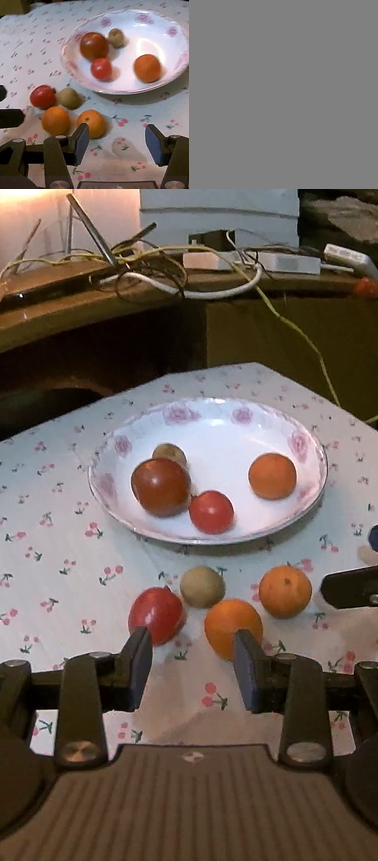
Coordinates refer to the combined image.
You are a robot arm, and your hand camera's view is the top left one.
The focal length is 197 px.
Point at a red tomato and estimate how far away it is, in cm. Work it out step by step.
Location: (42, 97)
Edge pixels: (43, 84), (43, 109)
Size in pixels = 109 − 84 = 25 px
Physical size ≈ 3.1 cm
Depth = focal length × physical size / size in pixels = 197 × 3.1 / 25 = 24.4 cm
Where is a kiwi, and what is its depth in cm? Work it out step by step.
Location: (69, 98)
Edge pixels: (62, 89), (75, 108)
Size in pixels = √((75 − 62)² + (108 − 89)²) = 23 px
Physical size ≈ 2.9 cm
Depth = focal length × physical size / size in pixels = 197 × 2.9 / 23 = 24.8 cm
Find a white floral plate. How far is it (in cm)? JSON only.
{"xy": [180, 42], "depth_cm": 26.8}
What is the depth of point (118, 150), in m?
0.196
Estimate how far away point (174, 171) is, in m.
0.066
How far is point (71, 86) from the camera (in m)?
0.265
